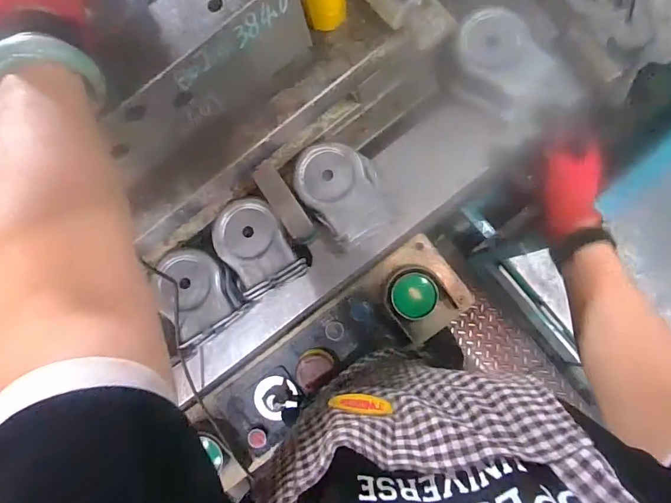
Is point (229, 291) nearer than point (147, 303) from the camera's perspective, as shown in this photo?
No

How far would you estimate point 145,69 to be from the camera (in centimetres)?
37.2

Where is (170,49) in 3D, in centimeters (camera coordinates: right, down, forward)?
(-14.9, -18.3, 37.5)

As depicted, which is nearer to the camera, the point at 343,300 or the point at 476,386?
the point at 476,386

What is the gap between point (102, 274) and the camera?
23.8 cm

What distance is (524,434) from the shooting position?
0.864ft

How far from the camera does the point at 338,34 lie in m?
0.50

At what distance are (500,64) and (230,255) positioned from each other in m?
0.45

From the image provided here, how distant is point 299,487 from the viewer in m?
0.24

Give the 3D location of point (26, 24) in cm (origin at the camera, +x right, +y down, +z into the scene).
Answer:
(-22.5, -16.5, 30.1)

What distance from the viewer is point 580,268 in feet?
1.41

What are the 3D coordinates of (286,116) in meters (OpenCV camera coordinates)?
(-0.060, -0.165, 0.506)

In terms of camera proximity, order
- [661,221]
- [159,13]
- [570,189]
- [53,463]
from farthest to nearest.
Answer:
[661,221] → [570,189] → [159,13] → [53,463]

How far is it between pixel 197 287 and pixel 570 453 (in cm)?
46.4

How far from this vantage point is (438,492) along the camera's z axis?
0.25 m

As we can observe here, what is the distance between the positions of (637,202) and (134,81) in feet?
4.59

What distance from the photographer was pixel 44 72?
275mm

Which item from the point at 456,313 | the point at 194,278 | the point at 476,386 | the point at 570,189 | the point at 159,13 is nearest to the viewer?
the point at 476,386

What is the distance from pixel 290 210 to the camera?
0.53 m

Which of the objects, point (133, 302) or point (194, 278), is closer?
point (133, 302)

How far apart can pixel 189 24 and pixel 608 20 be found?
21.03 inches

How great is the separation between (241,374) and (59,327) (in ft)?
1.54

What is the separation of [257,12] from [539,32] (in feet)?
1.46
